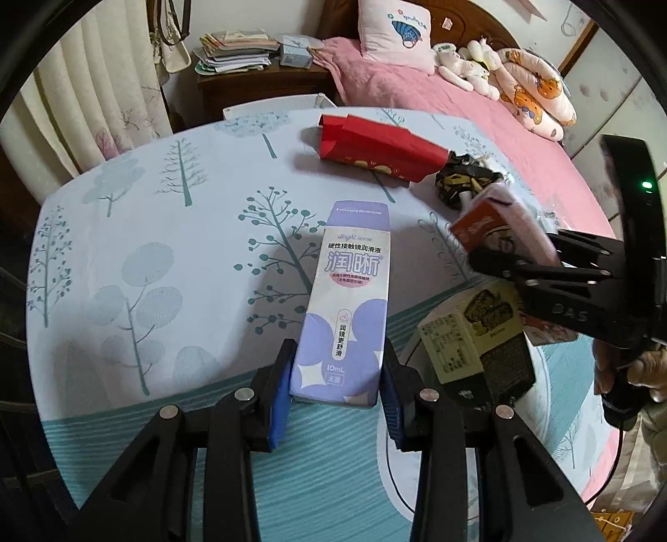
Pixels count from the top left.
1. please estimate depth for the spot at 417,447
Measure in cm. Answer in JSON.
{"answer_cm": 6.4}
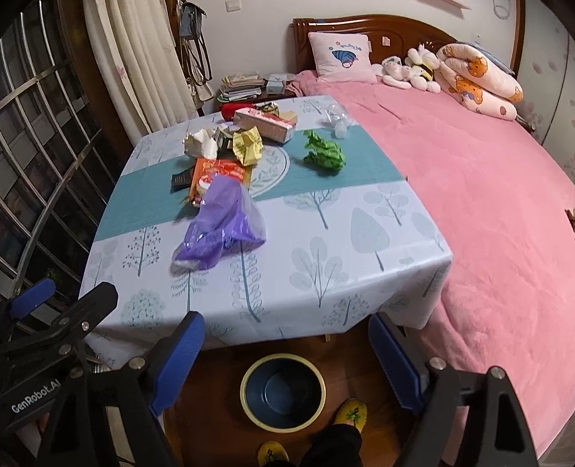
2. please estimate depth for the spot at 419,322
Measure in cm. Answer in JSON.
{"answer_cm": 42.2}
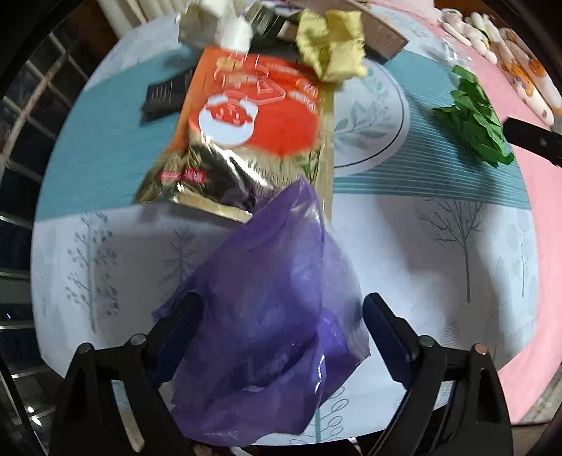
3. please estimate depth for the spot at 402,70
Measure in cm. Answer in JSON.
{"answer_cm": 16.1}
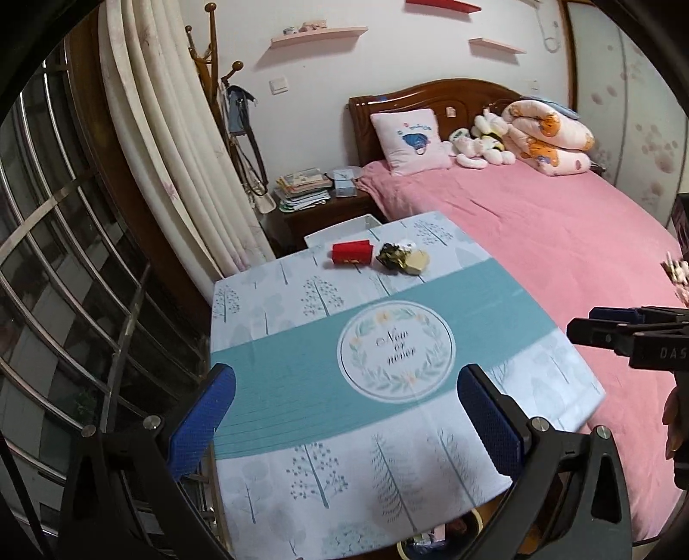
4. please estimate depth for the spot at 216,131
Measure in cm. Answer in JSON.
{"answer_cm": 73.5}
